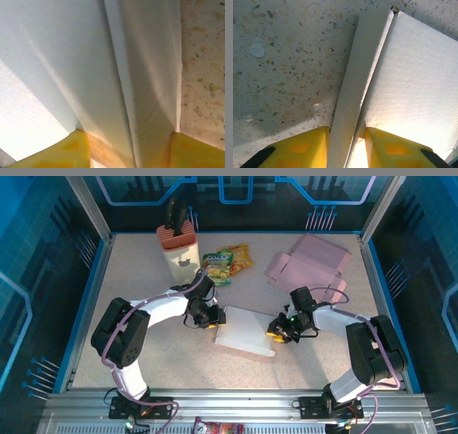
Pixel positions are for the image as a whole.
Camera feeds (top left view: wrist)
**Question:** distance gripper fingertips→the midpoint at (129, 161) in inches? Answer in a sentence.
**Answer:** The gap is 0.4 in.

